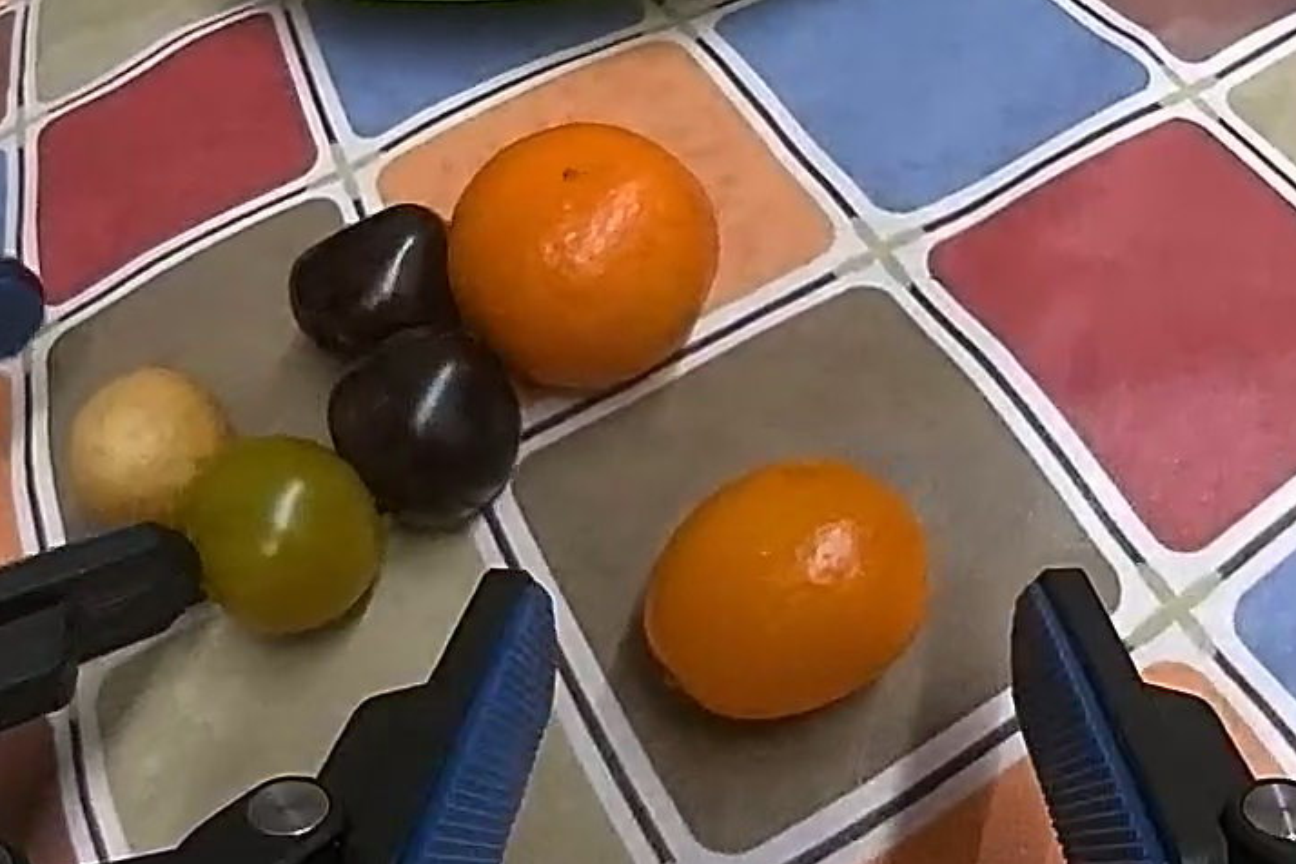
### Real-world size check: the large round orange at (x=579, y=249) or the green fruit at (x=287, y=529), which is smaller?
the green fruit

### In this image, would the green fruit at (x=287, y=529) be right or left of the large round orange at (x=579, y=249)?
left

### On screen, must the large round orange at (x=579, y=249) move down or up to reach the green fruit at (x=287, y=529)?
down

